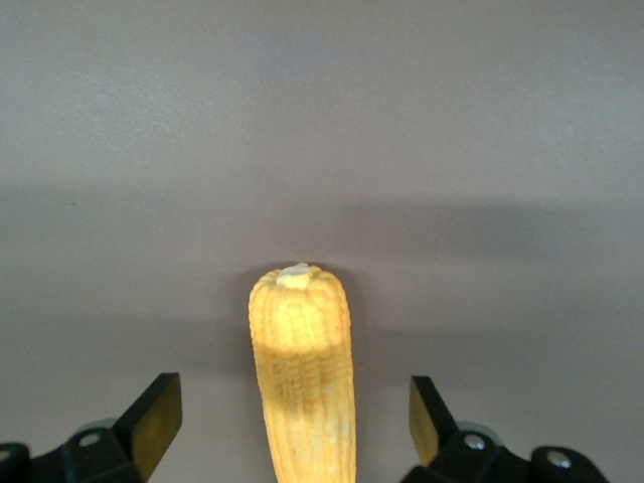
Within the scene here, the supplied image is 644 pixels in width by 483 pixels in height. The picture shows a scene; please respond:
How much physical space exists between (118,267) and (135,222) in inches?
1.08

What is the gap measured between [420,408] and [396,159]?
121 millimetres

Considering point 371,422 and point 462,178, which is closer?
point 462,178

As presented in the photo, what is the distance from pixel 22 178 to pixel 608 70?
0.998ft

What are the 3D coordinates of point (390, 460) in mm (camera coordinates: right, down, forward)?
(41, 134, 238)

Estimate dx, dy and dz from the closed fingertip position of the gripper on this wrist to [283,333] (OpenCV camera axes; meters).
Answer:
(-0.008, -0.018, 0.015)

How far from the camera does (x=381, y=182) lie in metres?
0.203

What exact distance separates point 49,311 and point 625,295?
323 mm

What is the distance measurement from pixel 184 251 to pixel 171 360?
0.067 meters

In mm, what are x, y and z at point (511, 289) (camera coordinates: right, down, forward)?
(103, 26, 214)

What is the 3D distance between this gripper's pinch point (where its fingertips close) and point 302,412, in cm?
3.1

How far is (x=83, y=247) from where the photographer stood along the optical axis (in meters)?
0.211

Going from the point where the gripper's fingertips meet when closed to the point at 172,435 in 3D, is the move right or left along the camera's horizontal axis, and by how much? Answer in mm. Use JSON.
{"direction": "left", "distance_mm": 45}

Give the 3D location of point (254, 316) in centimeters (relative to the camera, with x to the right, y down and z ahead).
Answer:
(-3.4, 3.5, 18.6)

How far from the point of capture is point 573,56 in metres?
0.189

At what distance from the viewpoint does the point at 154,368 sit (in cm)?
22.6

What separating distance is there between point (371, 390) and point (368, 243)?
0.292 ft

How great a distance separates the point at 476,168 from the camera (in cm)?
20.1

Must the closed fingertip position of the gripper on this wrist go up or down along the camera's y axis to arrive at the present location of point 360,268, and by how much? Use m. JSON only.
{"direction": "up", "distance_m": 0.046}

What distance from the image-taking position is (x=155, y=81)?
7.61 inches

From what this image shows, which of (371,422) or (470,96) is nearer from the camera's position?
(470,96)

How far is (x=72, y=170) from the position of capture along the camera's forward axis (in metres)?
0.203

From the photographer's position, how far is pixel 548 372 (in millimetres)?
224

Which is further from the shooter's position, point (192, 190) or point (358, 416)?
point (358, 416)

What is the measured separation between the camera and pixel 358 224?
0.208 m
